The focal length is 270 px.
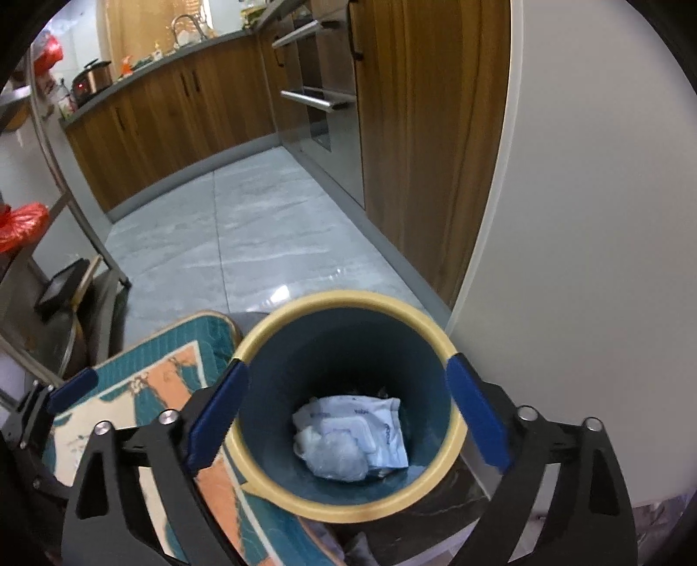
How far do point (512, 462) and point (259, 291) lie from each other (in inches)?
27.82

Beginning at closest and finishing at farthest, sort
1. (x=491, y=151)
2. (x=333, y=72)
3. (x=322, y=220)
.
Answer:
(x=491, y=151) < (x=333, y=72) < (x=322, y=220)

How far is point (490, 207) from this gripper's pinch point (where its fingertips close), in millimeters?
152

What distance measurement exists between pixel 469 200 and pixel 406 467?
37.1cm

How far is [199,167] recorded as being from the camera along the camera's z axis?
49.91 inches

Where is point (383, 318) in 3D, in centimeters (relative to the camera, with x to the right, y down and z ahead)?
(4.2, 3.8, 32.4)

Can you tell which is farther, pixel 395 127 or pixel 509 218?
pixel 395 127

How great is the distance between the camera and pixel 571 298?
0.130m

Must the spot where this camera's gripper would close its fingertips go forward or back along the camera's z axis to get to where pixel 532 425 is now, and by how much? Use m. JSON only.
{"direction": "back", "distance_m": 0.070}

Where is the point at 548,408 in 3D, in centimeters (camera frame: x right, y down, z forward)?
(17.9, 10.8, 17.4)

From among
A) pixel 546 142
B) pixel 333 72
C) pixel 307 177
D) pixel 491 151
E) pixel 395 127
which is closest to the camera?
pixel 546 142

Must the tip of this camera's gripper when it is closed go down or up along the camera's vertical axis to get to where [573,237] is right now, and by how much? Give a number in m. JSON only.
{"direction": "up", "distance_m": 0.066}

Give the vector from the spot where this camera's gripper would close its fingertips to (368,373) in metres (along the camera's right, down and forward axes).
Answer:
(0.030, 0.099, 0.281)

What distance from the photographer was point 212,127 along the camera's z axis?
45.14 inches

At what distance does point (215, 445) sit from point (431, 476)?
0.200 meters

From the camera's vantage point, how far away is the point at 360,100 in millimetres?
451

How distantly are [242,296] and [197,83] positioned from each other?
1.216 metres

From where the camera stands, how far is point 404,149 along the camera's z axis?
1.346 ft

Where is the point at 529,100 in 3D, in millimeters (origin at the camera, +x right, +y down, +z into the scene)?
(103, -107, 99)

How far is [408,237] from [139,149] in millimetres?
1511

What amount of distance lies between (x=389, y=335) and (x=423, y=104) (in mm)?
333

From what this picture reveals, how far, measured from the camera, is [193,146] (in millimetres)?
1162

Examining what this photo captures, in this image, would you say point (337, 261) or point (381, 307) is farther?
point (337, 261)

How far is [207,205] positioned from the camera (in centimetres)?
105.8

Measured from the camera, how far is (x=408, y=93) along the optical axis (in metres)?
0.325

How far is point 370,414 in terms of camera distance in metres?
0.335

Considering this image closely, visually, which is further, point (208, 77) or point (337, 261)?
point (208, 77)
